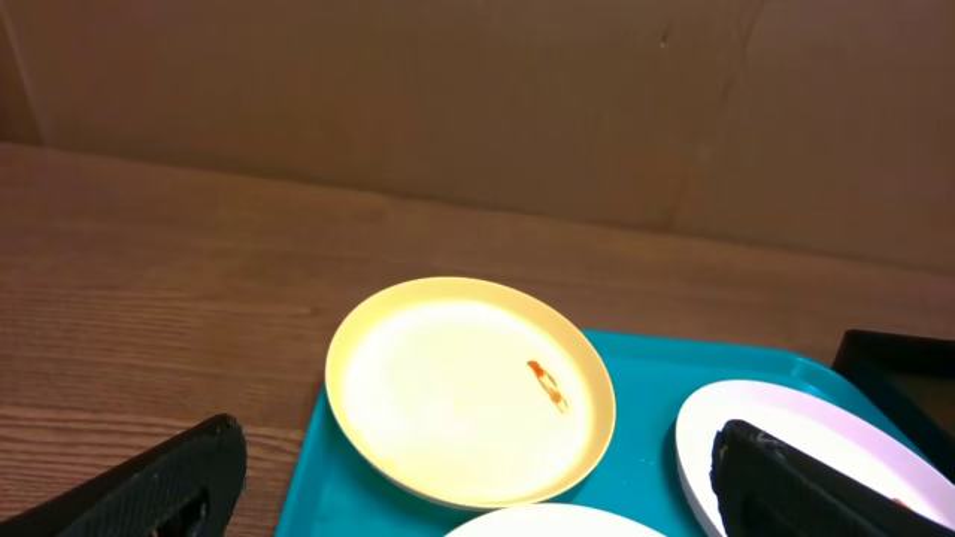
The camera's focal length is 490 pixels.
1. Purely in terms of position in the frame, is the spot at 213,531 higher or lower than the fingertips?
The spot at 213,531 is lower in the frame.
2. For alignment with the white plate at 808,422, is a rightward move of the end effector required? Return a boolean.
true
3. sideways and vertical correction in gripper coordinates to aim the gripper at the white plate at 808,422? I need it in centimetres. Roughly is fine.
The gripper should go 24 cm to the right and 18 cm down.
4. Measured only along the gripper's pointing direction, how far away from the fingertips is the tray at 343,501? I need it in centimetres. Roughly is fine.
10 cm or so.
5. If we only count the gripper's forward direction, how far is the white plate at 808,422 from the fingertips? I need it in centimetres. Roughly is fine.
Roughly 20 cm ahead of the tips.
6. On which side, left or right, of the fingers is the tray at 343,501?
Hmm, left.
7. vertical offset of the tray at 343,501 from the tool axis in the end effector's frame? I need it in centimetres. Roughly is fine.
In the gripper frame, the vertical correction needed to align with the tray at 343,501 is 14 cm down.
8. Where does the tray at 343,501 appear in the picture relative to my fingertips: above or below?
In the picture, the tray at 343,501 is below the fingertips.
